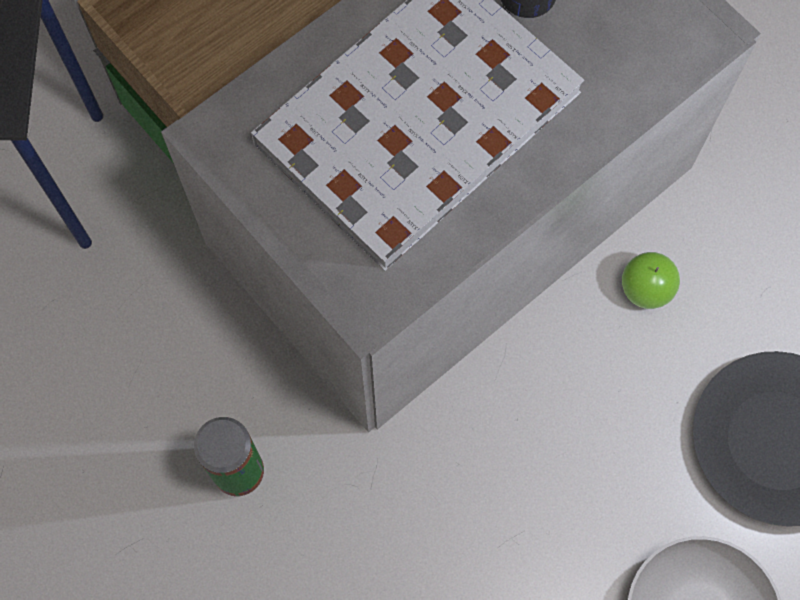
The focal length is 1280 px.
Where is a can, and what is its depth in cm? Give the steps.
Pixel: (229, 456)
Edges: (206, 471), (252, 441)
Size in the image = sqrt((252 - 206)^2 + (471 - 441)^2) = 55 px
Actual size ≈ 5.0 cm
Distance from the camera = focal length * actual size / size in the image = 1280 * 5.0 / 55 = 116.4 cm
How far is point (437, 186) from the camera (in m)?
1.093
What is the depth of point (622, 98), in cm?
114.6
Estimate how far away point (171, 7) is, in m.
1.319
